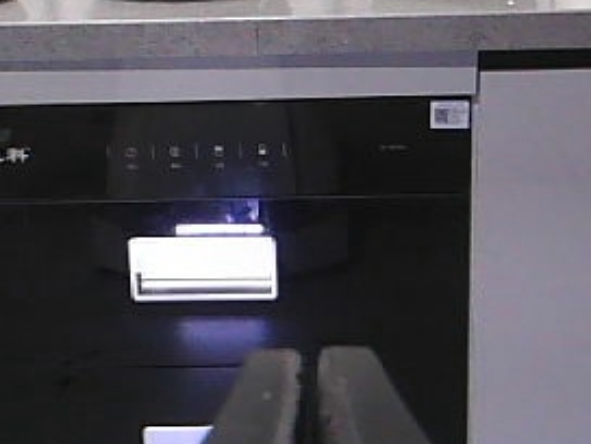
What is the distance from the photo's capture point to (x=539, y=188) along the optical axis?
1.140 metres

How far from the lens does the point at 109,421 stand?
1.278 meters

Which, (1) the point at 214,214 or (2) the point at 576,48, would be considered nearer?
(2) the point at 576,48

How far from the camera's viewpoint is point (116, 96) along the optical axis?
1121 millimetres

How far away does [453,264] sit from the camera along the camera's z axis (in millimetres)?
1185

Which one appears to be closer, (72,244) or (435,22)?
(435,22)

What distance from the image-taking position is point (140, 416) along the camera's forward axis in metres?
1.278

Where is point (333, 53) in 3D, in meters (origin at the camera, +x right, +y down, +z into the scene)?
(0.040, -0.174, 1.098)

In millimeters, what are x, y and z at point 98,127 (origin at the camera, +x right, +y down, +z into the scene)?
(-207, -100, 1135)

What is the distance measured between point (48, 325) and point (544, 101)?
0.602 metres

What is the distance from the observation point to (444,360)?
1.233 m

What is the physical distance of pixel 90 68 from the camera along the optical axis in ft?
3.657

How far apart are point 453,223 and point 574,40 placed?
0.771 feet

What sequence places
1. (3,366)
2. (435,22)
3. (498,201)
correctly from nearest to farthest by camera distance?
(435,22)
(498,201)
(3,366)

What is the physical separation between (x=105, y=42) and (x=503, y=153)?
0.429 m

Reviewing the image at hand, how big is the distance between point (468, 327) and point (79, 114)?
0.488 m

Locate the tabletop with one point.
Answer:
[313, 7]

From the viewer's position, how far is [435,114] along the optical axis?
43.96 inches
